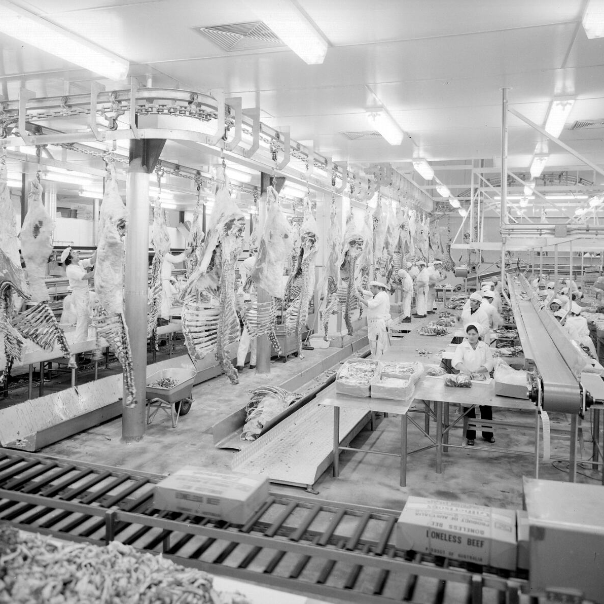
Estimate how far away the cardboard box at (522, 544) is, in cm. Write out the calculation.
Edges: (522, 510), (523, 570)
Physical size ≈ 23.1 cm
Size in pixels = √((523 - 522)² + (570 - 510)²) = 60 px
Focal length ≈ 560 px
Distance from the camera = focal length · physical size / size in pixels = 560 · 23.1 / 60 = 215.6 cm
